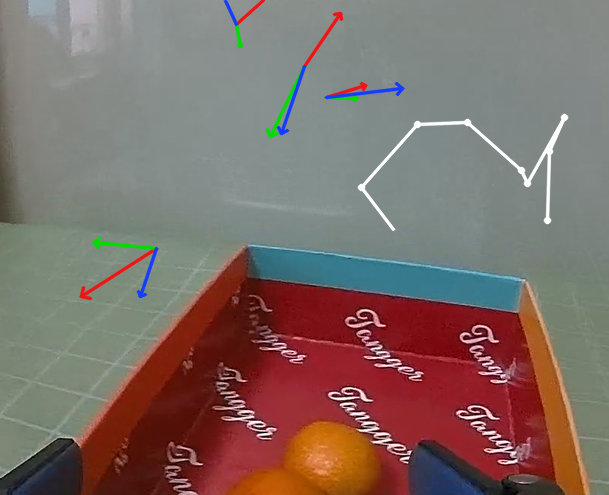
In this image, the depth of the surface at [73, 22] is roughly 50.1 cm.
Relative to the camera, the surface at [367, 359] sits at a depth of 32.3 cm.
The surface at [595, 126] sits 42.5 cm from the camera.
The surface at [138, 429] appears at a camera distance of 20.7 cm.
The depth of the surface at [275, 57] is 47.2 cm.
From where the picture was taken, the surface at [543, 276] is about 45.1 cm away.
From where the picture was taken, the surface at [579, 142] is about 43.2 cm away.
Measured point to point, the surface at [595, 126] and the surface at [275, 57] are 27.5 cm apart.
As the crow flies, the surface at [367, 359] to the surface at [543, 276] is 21.3 cm.
